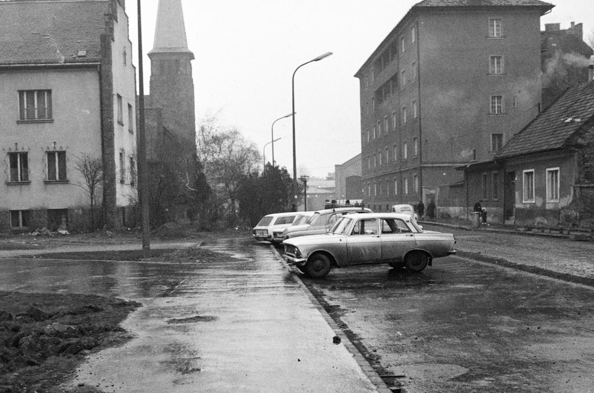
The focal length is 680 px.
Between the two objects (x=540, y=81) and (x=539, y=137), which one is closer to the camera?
(x=539, y=137)

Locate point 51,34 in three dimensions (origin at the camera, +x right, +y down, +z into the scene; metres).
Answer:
(-13.85, -9.09, 38.06)

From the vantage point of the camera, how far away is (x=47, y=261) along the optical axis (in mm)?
19388

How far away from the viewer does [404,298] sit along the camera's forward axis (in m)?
12.4

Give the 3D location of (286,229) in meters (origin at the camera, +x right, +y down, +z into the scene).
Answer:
(-0.43, 1.34, 27.78)

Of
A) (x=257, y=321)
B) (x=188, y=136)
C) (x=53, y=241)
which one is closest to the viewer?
(x=257, y=321)

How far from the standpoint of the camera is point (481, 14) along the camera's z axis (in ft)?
183

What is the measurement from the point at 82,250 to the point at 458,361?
61.4ft

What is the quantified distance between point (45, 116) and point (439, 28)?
32.8 metres

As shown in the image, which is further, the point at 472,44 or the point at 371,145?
the point at 371,145

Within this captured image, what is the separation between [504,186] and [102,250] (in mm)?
25857

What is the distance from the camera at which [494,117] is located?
5602 centimetres

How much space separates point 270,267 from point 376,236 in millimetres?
3670

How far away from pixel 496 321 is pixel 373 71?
7034cm

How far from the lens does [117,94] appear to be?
38030mm

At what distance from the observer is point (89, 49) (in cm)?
3701

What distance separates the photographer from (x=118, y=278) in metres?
15.4

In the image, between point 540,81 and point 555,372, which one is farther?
point 540,81

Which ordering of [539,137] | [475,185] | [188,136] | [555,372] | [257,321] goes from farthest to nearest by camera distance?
[188,136]
[475,185]
[539,137]
[257,321]
[555,372]

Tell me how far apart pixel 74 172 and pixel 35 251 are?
1356 centimetres

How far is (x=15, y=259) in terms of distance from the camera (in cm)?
2009

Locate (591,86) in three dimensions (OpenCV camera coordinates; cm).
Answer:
(1533, -570, 3663)

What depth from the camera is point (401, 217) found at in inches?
653
